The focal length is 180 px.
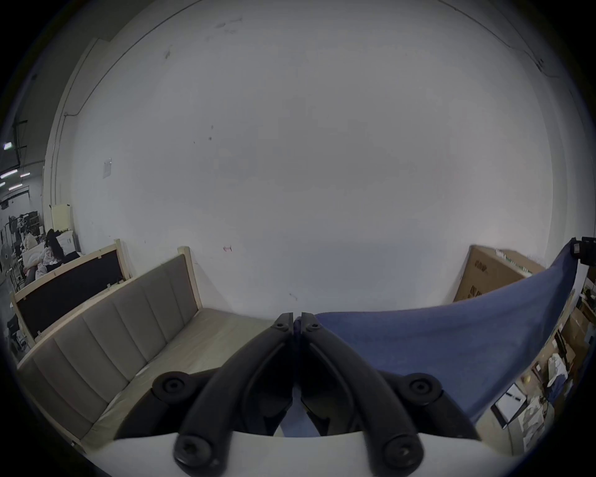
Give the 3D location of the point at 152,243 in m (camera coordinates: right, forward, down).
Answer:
(-0.974, 0.916, 0.031)

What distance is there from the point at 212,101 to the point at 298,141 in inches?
20.70

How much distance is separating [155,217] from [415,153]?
142.5 cm

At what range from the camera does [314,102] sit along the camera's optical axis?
589 mm

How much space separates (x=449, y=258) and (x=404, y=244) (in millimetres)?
295

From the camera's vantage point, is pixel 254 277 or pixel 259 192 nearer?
pixel 259 192

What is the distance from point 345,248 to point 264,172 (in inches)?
18.45

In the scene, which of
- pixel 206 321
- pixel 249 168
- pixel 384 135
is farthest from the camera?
pixel 206 321

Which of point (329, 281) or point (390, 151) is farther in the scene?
point (329, 281)

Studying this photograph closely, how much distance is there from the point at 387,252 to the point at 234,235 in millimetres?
702

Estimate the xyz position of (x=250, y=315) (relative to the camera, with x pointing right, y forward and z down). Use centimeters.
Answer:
(-27.0, 91.5, 43.0)

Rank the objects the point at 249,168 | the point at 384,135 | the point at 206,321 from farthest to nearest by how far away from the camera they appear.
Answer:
1. the point at 206,321
2. the point at 249,168
3. the point at 384,135

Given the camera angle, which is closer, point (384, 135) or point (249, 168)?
point (384, 135)

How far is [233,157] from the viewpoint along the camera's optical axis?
0.70 m

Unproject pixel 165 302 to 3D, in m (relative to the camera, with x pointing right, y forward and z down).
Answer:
(-0.633, 0.648, 0.302)

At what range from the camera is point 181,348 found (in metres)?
0.60

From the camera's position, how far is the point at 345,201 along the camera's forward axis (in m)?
0.68

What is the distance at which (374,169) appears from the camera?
628 mm

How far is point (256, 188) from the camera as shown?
2.376 feet

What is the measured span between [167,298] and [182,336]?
0.21m

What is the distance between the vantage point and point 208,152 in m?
0.71

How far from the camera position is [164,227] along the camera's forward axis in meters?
0.86

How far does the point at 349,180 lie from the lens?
2.159 feet
